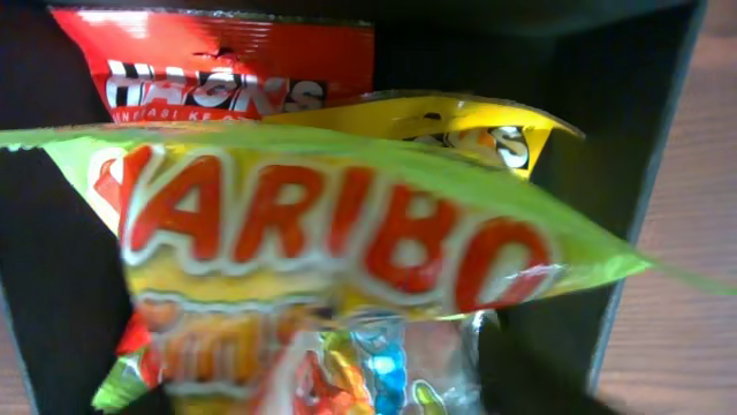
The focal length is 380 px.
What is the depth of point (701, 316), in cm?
19.7
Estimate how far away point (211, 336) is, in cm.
6.4
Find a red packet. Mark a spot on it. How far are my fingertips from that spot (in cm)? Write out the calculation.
Where the fingertips would meet: at (364, 343), depth: about 9.5 cm
Red packet: at (188, 65), depth: about 14.1 cm
Ahead = object depth - fingertip depth = 14.1 - 9.5 = 4.6 cm
Right of the fingertips: about -6.7 cm
Down from the fingertips: about -8.8 cm
Total distance = sqrt(ahead^2 + right^2 + down^2) = sqrt(4.6^2 + (-6.7)^2 + (-8.8)^2) = 12.0 cm
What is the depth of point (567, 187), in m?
0.14
